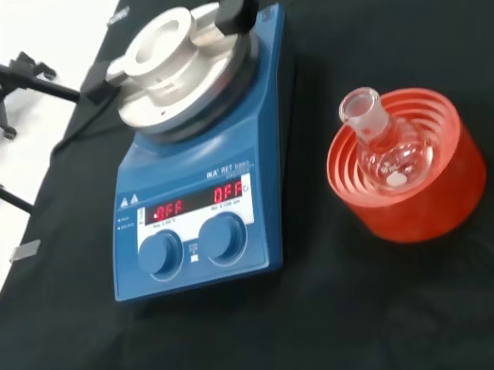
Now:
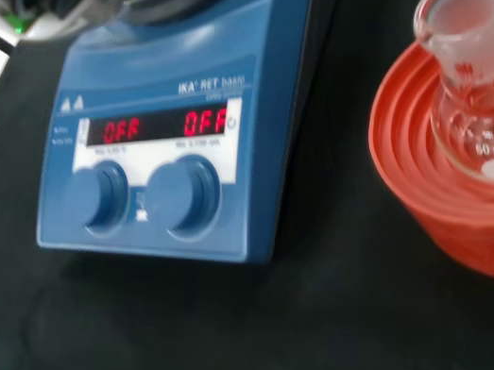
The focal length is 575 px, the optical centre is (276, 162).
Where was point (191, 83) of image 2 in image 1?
[214, 171]
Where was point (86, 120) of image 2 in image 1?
[142, 208]
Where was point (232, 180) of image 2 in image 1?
[252, 221]
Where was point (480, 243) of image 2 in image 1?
[392, 216]
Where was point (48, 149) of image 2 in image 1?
[115, 234]
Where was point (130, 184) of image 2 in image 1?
[183, 240]
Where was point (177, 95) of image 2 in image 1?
[206, 179]
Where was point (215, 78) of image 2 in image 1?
[230, 165]
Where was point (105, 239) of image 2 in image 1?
[169, 281]
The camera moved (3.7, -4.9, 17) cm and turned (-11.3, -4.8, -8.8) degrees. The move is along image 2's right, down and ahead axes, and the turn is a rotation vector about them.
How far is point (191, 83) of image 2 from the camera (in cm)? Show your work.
Match in image 1: (214, 171)
Lens distortion: small
Corrected for the turn = (214, 171) rotated by (11.3, 4.8, 8.8) degrees = (270, 51)
Disparity in x = 270 − 191 = 79 px
Pixels from centre = 270 − 276 = -6 px
Depth = (focal length × move right − pixels from centre × move ahead) ÷ disparity = (575 × 3.7 − (-6) × 17) ÷ 79 = (2127.5 − (-102)) ÷ 79 = 2229.5 ÷ 79 = 28.2 cm
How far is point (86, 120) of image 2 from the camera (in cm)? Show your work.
Match in image 1: (142, 208)
Lens distortion: small
Corrected for the turn = (142, 208) rotated by (11.3, 4.8, 8.8) degrees = (194, 77)
Disparity in x = 194 − 86 = 108 px
Pixels from centre = 194 − 276 = -82 px
Depth = (focal length × move right − pixels from centre × move ahead) ÷ disparity = (575 × 3.7 − (-82) × 17) ÷ 108 = (2127.5 − (-1394)) ÷ 108 = 3521.5 ÷ 108 = 32.6 cm
